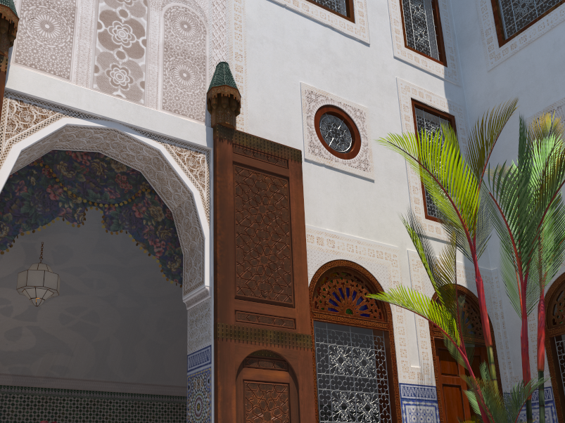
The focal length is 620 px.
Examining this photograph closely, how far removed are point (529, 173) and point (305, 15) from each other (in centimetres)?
200

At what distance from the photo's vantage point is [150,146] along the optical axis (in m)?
3.23

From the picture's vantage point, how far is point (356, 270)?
3751 mm

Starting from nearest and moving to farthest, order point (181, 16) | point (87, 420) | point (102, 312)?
1. point (181, 16)
2. point (87, 420)
3. point (102, 312)

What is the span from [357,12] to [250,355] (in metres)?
2.81

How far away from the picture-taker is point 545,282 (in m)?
3.28

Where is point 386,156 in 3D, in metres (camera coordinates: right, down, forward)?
(0.70, -0.37, 4.30)

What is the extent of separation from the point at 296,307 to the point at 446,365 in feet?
4.14

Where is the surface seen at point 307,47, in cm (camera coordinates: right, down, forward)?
(16, -107, 425)

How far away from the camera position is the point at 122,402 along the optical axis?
16.1 ft

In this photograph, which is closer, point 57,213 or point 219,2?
point 57,213

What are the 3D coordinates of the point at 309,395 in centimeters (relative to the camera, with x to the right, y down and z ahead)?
(14, 95, 311)

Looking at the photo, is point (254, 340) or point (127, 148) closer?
point (254, 340)

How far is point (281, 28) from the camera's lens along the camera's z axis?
4.17 metres

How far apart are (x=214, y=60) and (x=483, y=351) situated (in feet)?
8.51

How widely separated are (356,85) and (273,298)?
1.85 metres

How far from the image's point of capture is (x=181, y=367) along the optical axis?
209 inches

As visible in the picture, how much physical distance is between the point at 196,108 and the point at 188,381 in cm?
150

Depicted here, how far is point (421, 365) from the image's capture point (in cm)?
374

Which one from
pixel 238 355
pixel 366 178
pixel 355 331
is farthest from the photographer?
pixel 355 331

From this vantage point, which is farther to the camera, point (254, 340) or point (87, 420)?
point (87, 420)

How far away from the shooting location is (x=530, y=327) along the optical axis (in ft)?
13.5

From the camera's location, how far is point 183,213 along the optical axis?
11.0 feet
